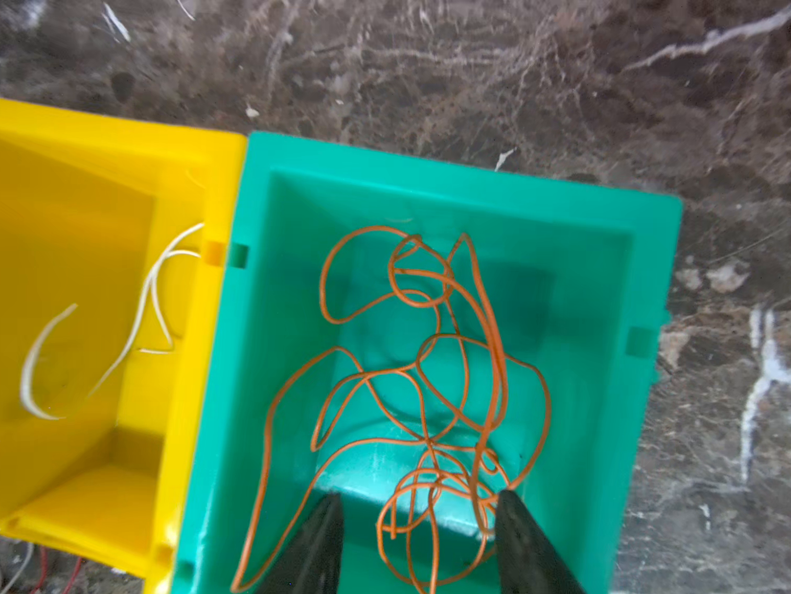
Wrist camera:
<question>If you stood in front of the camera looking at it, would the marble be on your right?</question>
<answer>No.</answer>
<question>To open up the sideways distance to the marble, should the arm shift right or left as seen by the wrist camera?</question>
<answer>Left.</answer>
